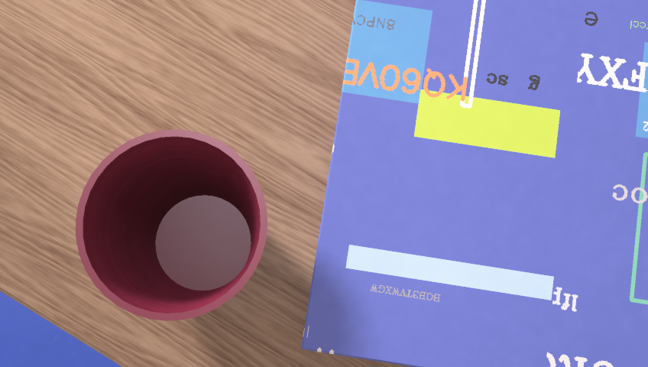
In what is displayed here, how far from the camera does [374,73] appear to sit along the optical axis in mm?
394

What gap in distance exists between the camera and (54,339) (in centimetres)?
135.4

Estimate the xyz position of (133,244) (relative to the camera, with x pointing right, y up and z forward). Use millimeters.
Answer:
(-92, -29, 398)

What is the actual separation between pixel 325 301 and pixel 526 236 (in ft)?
0.322

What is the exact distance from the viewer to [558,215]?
38.3 cm

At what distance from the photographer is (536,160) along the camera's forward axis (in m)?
0.387

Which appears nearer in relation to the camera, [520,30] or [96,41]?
[520,30]

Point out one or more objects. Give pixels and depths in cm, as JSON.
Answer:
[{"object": "cup", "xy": [171, 225], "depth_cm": 43.2}]

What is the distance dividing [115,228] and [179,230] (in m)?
0.058

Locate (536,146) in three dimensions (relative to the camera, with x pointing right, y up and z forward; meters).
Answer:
(0.100, 0.018, 0.388)

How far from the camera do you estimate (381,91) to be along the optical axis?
15.44 inches

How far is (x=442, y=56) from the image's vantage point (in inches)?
15.55

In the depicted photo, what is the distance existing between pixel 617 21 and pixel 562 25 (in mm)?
27

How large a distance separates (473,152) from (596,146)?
0.191 ft

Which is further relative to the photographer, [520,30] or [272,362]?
[272,362]

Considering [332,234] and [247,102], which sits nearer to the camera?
[332,234]

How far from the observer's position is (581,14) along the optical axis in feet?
1.306

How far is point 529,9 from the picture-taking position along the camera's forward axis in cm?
39.9
